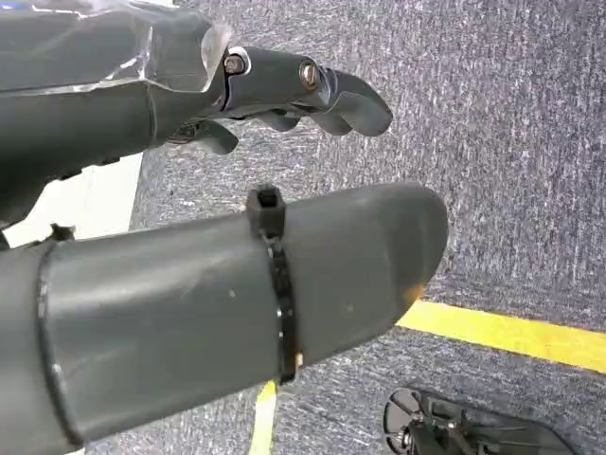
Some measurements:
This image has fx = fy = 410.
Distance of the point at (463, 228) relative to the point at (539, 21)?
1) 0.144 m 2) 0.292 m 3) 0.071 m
2
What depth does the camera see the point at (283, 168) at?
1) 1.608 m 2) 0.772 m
2
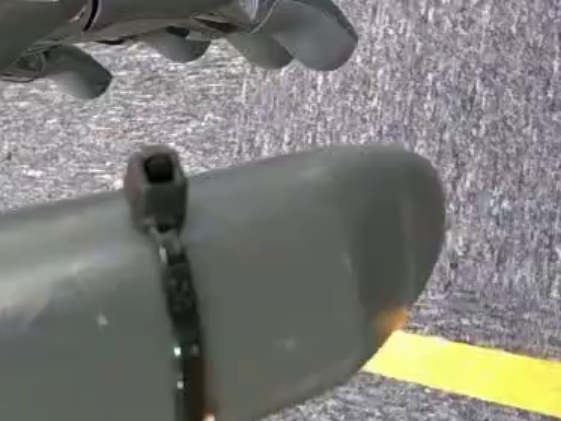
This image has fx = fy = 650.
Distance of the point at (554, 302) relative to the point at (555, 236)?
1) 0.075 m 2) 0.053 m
2
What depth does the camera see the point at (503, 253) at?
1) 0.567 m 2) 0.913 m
1
